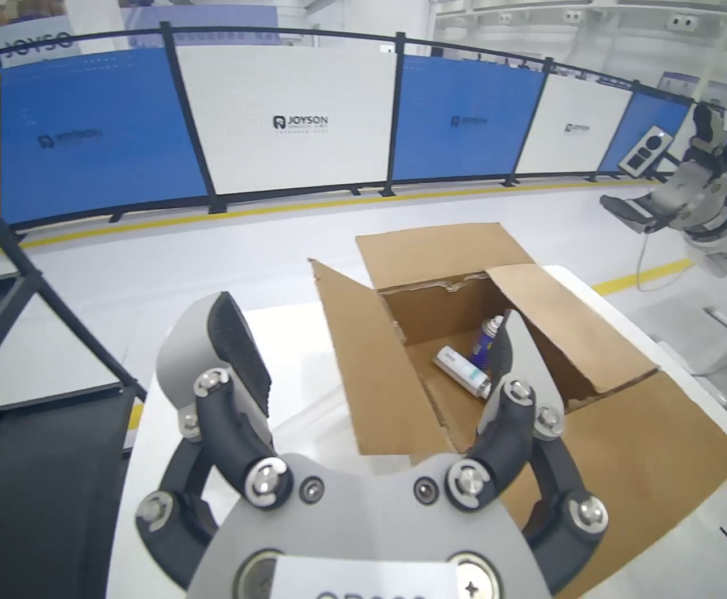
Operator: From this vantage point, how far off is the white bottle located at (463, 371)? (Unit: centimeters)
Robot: 45
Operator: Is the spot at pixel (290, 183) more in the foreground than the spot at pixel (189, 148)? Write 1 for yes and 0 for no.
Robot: 0
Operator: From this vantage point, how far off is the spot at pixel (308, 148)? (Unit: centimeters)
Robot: 212
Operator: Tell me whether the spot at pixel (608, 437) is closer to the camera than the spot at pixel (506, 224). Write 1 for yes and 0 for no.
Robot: 1
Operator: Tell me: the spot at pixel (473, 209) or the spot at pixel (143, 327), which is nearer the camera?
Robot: spot at pixel (143, 327)
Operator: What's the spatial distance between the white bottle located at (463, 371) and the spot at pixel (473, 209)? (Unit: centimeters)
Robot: 239
